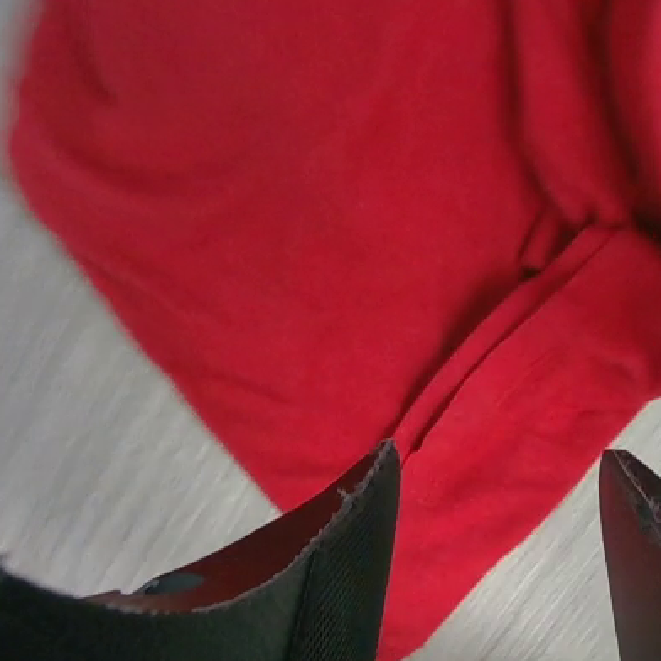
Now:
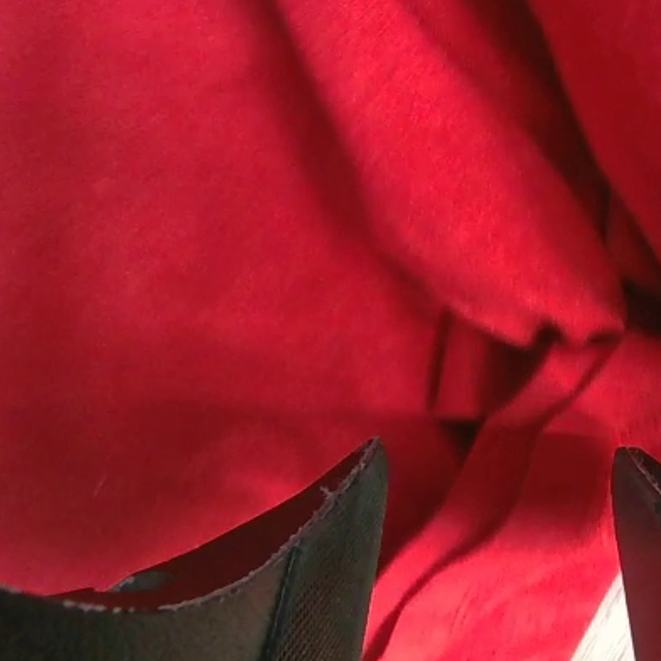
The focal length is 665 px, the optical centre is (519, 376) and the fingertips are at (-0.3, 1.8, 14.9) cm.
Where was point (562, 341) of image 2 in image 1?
[594, 223]
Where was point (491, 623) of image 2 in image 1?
[504, 451]
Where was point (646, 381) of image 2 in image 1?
[635, 252]
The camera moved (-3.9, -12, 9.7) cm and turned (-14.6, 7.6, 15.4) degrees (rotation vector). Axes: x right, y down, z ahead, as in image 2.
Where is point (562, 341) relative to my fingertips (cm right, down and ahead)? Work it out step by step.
Match in image 1: (594, 223)
Lens distortion: small
Corrected for the turn = (594, 223) rotated by (14.6, -7.6, -15.4) degrees = (437, 27)
Parallax in y = 27 - 341 = -314 px
Pixels from centre = 27 - 376 = -349 px
Depth = (focal length × move down - pixels from centre × move ahead) / parallax = (665 × (-12) - (-349) × 9.7) / (-314) = (-7980 - (-3385.3)) / (-314) = -4594.7 / (-314) = 14.6 cm
Right of the camera = (x - centre x) × depth / focal length = (562 - 519) × 14.6 / 665 = 0.9 cm
Down from the camera = (y - centre y) × depth / focal length = (341 - 376) × 14.6 / 665 = -0.8 cm
From the fingertips = (right, down, depth) - fingertips = (0.9, -0.8, 14.6) - (-0.3, 1.8, 14.9) = (1.2, -2.6, -0.3) cm
Would closing now pinch that exact spot? no
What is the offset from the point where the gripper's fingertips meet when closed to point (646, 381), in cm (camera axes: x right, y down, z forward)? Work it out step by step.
Match in image 1: (635, 252)
Lens distortion: small
Corrected for the turn = (635, 252) rotated by (14.6, -7.6, -15.4) degrees = (489, 51)
Parallax in y = 51 - 381 = -330 px
Pixels from centre = 51 - 376 = -325 px
Depth = (focal length × move down - pixels from centre × move ahead) / parallax = (665 × (-12) - (-325) × 9.7) / (-330) = (-7980 - (-3152.5)) / (-330) = -4827.5 / (-330) = 14.6 cm
Right of the camera = (x - centre x) × depth / focal length = (646 - 519) × 14.6 / 665 = 2.8 cm
Down from the camera = (y - centre y) × depth / focal length = (381 - 376) × 14.6 / 665 = 0.1 cm
From the fingertips = (right, down, depth) - fingertips = (2.8, 0.1, 14.6) - (-0.3, 1.8, 14.9) = (3.1, -1.7, -0.3) cm
Would closing now pinch that exact spot? maybe
